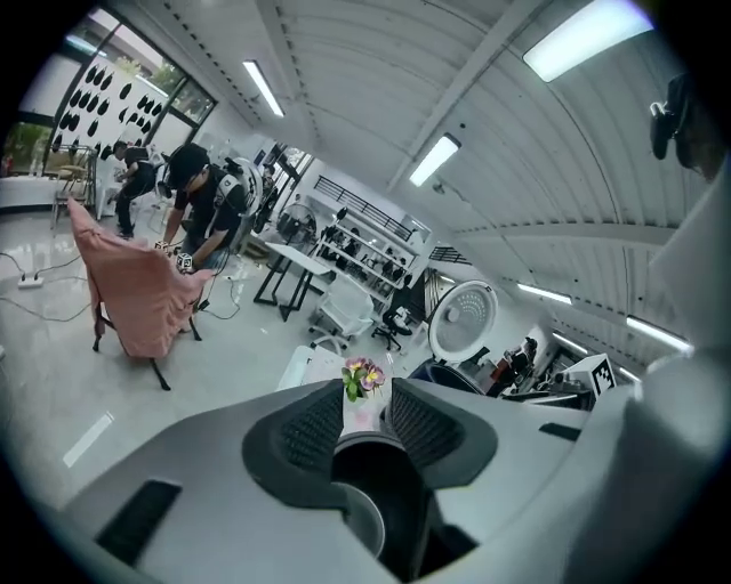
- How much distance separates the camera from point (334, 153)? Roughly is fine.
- 3.1 meters
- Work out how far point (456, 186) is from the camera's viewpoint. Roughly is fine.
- 2.2 meters
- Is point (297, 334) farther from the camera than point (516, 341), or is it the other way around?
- point (516, 341)
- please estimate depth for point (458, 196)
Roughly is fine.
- 2.1 meters
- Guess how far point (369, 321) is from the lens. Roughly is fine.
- 2.0 meters
